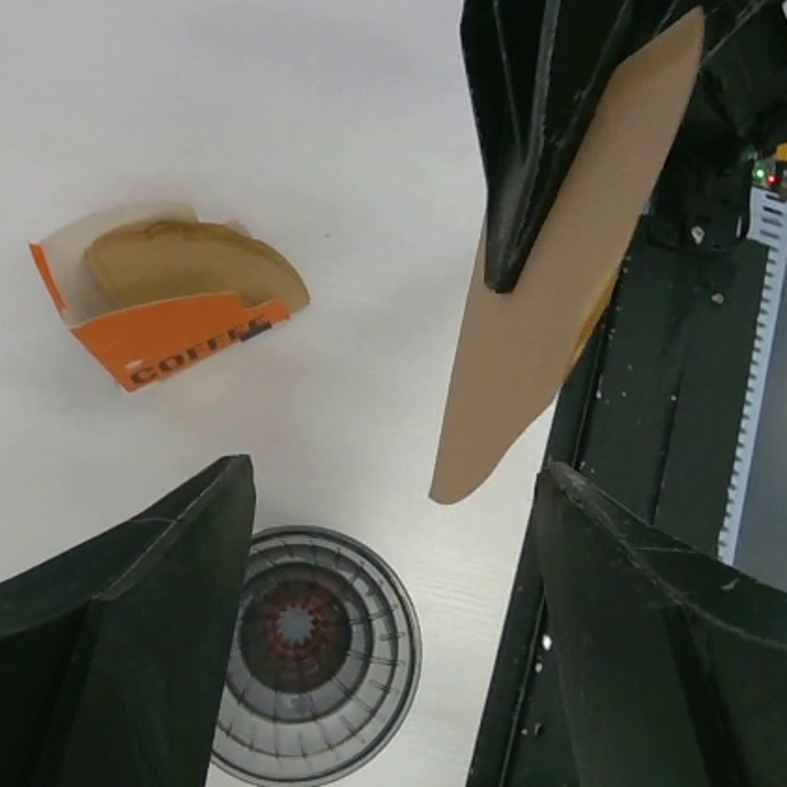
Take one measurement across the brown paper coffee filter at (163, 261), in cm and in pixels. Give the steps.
Actual size ≈ 13.3 cm
Edge pixels: (86, 259), (290, 266)
Size in pixels = √((290 − 86)² + (266 − 259)²) = 204 px
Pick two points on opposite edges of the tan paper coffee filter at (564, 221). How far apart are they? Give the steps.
Actual size ≈ 12.0 cm
Edge pixels: (449, 504), (632, 56)
Size in pixels = √((632 − 449)² + (504 − 56)²) = 484 px
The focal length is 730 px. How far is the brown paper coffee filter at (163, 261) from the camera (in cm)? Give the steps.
Depth = focal length × actual size / size in pixels = 730 × 13.3 / 204 = 47.6 cm
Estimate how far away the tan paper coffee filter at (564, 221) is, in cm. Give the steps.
Depth = focal length × actual size / size in pixels = 730 × 12.0 / 484 = 18.1 cm
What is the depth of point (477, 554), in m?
0.525
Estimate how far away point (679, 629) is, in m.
0.073
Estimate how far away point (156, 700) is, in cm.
9.2
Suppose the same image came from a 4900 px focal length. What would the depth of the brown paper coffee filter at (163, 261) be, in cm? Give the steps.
Depth = focal length × actual size / size in pixels = 4900 × 13.3 / 204 = 319.5 cm
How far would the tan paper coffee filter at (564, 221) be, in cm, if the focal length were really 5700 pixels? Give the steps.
Depth = focal length × actual size / size in pixels = 5700 × 12.0 / 484 = 141.3 cm
